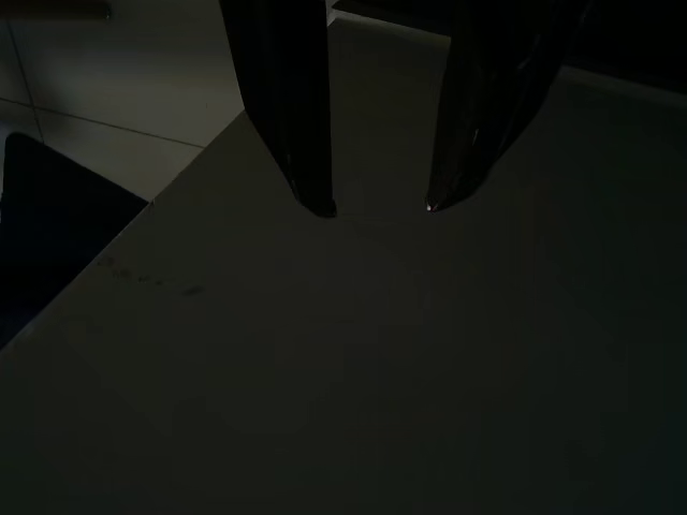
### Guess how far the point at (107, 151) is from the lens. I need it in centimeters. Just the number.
83.1

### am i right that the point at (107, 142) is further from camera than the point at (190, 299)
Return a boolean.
true

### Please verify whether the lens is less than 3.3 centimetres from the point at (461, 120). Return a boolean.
false

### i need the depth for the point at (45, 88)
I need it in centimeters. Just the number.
79.1

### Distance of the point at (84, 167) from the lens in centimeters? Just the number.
85.1

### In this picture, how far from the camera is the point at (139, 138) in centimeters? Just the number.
81.0

